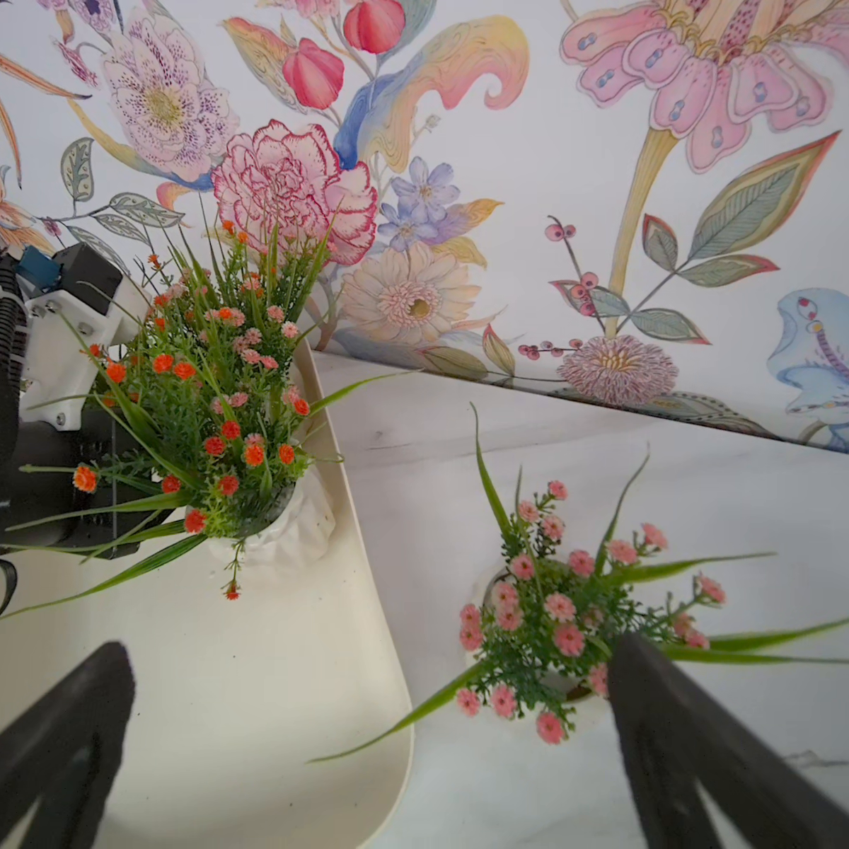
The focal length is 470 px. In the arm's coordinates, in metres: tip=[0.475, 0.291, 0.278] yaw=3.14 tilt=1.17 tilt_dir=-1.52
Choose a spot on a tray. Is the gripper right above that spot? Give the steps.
Tray: pixel (267, 676)
Going straight down, the gripper lands at: (416, 788)
Offset right in the picture ≈ -0.101 m
Offset up in the picture ≈ 0.060 m
Picture right, in the arm's axes = (cos(yaw), sin(yaw)) = (cos(3.14), sin(3.14)) = (-1.000, 0.002)
Picture up, in the arm's axes = (-sin(yaw), cos(yaw)) = (-0.002, -1.000)
Move = offset right * picture right + offset up * picture up = -0.101 * (-1.000, 0.002) + 0.060 * (-0.002, -1.000) = (0.101, -0.060) m
Target = tip + move = (0.475, 0.291) + (0.101, -0.060) = (0.576, 0.231) m
Distance to move = sqrt(0.101^2 + (-0.060)^2) = 0.117 m
Lined up (within 0.02 m)? 0.117 >= 0.02, so no
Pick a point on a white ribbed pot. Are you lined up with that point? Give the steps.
White ribbed pot: pixel (291, 543)
Going straight down, the gripper lands at: (416, 788)
Offset right in the picture ≈ -0.074 m
Offset up in the picture ≈ 0.121 m
Picture right, in the arm's axes = (cos(yaw), sin(yaw)) = (cos(3.14), sin(3.14)) = (-1.000, 0.002)
Picture up, in the arm's axes = (-sin(yaw), cos(yaw)) = (-0.002, -1.000)
Move = offset right * picture right + offset up * picture up = -0.074 * (-1.000, 0.002) + 0.121 * (-0.002, -1.000) = (0.074, -0.121) m
Target = tip + move = (0.475, 0.291) + (0.074, -0.121) = (0.549, 0.170) m
Distance to move = sqrt(0.074^2 + (-0.121)^2) = 0.142 m
Lined up (within 0.02 m)? 0.142 >= 0.02, so no
